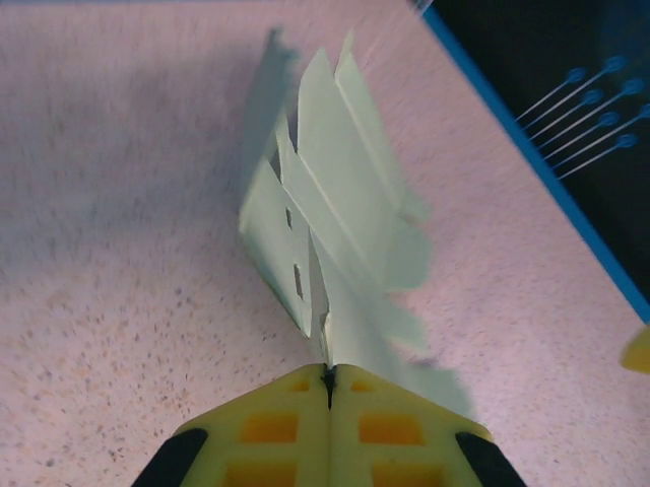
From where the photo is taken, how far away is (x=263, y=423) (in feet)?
0.230

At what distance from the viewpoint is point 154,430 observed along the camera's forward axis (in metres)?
0.225

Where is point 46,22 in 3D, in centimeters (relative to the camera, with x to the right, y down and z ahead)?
(-21.0, -16.6, 29.6)

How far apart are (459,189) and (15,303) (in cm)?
41.3

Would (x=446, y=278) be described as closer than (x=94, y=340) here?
No

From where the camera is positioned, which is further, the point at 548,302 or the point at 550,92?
the point at 550,92

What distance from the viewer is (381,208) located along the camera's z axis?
0.373 meters

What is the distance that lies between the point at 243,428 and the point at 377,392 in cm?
2.6

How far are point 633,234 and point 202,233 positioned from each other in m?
0.584

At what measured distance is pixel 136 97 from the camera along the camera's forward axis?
1.004ft

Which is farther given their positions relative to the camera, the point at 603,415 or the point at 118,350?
the point at 603,415

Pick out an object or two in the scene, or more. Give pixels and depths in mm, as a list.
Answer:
- paper box [335, 194]: 324 mm

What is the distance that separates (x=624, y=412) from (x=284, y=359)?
400mm

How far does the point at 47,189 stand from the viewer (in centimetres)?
24.9

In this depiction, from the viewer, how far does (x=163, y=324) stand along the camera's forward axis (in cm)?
25.0

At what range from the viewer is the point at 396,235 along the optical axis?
1.236 feet

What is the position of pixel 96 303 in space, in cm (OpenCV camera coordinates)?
(-13.8, 3.7, 23.7)

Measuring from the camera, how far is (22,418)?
7.90 inches
